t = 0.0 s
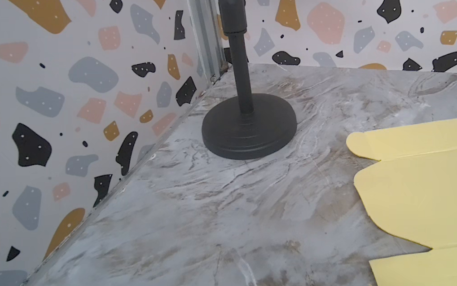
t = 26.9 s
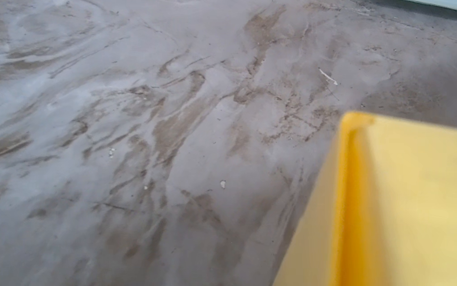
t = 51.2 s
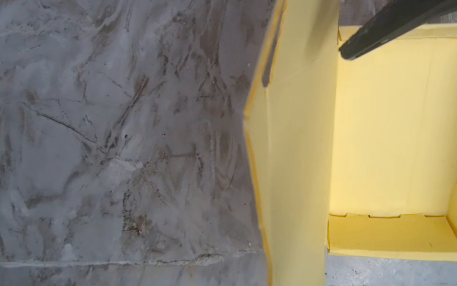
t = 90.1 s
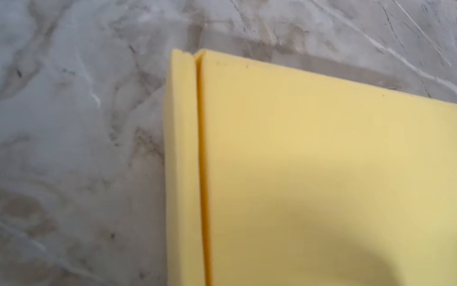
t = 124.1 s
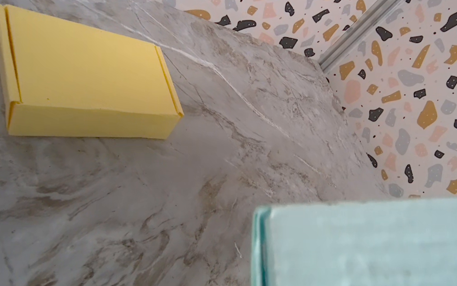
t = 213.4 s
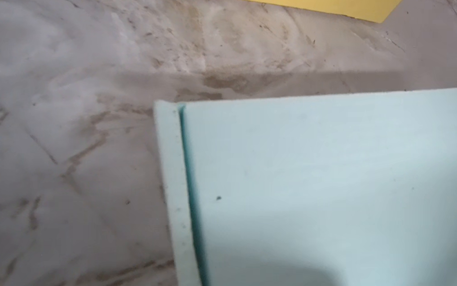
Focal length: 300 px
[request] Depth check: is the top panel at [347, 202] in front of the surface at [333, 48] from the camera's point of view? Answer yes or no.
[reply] Yes.
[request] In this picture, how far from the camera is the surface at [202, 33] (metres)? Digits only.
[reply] 0.164
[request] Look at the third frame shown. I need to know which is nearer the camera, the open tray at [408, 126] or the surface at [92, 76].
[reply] open tray at [408, 126]
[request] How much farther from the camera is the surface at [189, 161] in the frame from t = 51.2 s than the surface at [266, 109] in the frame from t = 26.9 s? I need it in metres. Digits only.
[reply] 0.111
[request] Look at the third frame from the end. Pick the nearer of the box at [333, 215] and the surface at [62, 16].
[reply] box at [333, 215]
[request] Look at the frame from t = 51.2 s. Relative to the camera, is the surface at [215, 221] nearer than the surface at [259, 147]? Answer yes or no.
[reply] No.
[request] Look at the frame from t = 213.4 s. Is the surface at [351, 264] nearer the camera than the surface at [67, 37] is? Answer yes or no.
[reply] Yes.
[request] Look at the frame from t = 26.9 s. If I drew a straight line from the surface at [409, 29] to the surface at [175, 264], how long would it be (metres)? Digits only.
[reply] 0.261
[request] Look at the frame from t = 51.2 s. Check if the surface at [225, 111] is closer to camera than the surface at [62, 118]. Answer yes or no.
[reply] Yes.
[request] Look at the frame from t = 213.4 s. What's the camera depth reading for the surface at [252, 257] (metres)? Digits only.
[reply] 0.093
